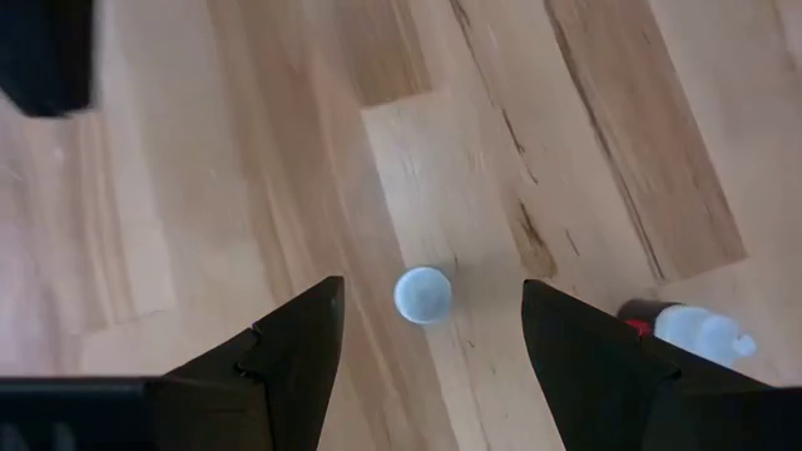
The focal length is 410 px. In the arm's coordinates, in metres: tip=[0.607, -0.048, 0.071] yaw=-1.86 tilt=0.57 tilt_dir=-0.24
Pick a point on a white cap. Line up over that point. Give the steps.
White cap: at (424, 295)
Spot straight below the gripper: (440, 301)
Offset right in the image ≈ -0.005 m
Offset up in the image ≈ 0.002 m
Image right, in the arm's axes = (cos(yaw), sin(yaw)) = (cos(-1.86), sin(-1.86)) = (-0.285, -0.958)
Image up, in the arm's axes = (-sin(yaw), cos(yaw)) = (0.958, -0.285)
Move = offset right × image right + offset up × image up = -0.005 × (-0.285, -0.958) + 0.002 × (0.958, -0.285) = (0.003, 0.004) m
Goal = tip + move = (0.607, -0.048) + (0.003, 0.004) = (0.610, -0.044) m
Distance to move = √(0.003² + 0.004²) = 0.005 m
Lined up before moving (within 0.02 m)? 0.005 < 0.02, so yes
